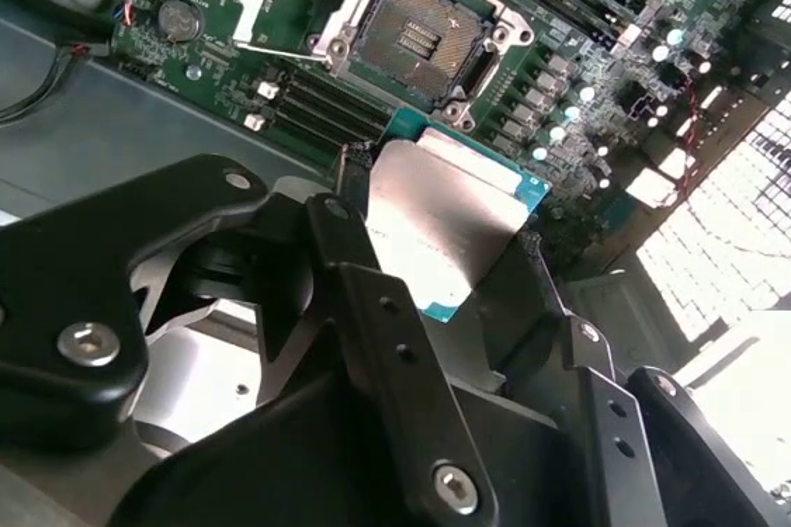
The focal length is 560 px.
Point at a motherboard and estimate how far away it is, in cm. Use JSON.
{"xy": [547, 37], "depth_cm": 28.8}
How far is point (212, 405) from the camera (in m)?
0.419
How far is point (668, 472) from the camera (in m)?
0.102
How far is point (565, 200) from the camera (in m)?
0.344
